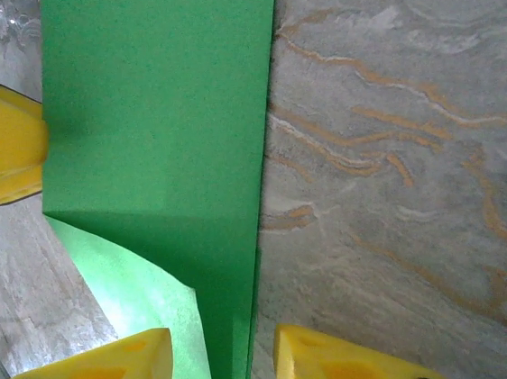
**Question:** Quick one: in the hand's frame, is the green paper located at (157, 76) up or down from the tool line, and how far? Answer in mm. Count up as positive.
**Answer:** 62

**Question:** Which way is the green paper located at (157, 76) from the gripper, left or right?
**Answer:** left

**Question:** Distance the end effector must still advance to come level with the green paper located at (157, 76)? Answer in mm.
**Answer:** 60

